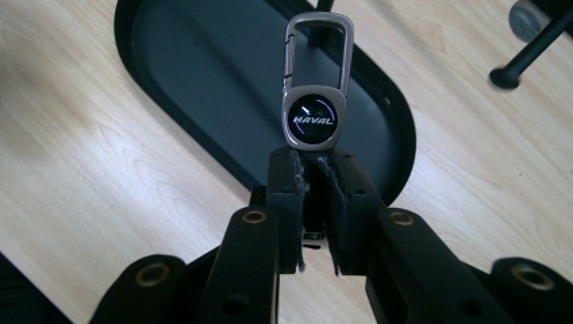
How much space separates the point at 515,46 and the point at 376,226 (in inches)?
13.06

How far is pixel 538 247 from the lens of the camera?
0.928ft

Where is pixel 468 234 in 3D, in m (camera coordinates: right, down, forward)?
(0.175, 0.070, 0.280)

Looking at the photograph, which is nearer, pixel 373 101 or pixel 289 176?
pixel 289 176

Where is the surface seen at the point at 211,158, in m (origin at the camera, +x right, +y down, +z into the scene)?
(-0.069, -0.003, 0.273)

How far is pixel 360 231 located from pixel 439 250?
0.069 ft

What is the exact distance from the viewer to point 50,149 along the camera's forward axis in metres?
0.267

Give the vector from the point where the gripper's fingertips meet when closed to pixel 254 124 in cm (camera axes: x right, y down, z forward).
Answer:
(-3.8, -4.1, 16.4)

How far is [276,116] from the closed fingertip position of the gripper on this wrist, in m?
0.174

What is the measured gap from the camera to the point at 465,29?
29.3 cm

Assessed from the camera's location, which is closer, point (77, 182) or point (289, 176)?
point (289, 176)

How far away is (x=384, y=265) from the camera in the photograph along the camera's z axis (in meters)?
0.069

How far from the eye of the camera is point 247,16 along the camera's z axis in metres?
0.280

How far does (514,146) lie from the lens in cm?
28.8

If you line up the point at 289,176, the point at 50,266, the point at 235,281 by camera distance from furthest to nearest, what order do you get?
the point at 50,266, the point at 289,176, the point at 235,281

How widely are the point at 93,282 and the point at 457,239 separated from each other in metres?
0.338

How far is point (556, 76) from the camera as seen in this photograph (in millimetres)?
295

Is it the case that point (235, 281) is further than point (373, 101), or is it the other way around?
point (373, 101)

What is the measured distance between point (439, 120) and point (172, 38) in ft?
0.882

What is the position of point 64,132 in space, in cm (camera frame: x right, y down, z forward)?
(-20.4, -2.7, 26.8)

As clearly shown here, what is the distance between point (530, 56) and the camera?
0.290 ft

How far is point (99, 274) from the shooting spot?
0.262 meters

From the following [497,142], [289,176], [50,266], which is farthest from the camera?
[497,142]

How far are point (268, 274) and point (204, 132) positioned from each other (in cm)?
23.6

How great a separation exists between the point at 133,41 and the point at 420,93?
280mm

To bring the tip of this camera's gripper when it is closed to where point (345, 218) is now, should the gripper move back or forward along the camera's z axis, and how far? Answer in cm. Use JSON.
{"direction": "back", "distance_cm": 3.5}

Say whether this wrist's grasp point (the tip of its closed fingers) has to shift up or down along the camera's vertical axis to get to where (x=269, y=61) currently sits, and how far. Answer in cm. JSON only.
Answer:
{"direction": "up", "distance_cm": 10.2}
